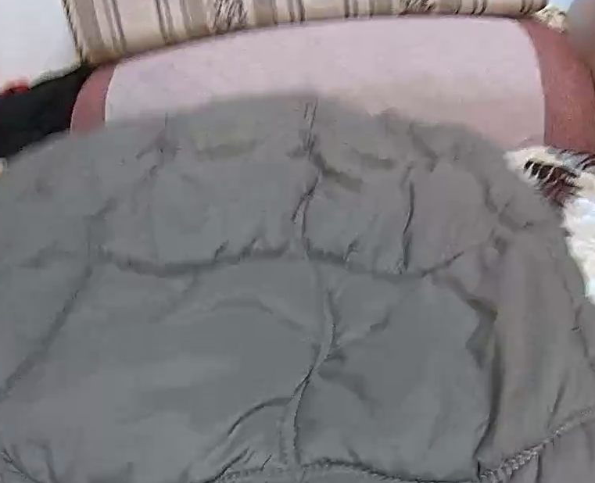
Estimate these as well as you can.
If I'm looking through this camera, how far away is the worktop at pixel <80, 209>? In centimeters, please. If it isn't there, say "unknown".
unknown
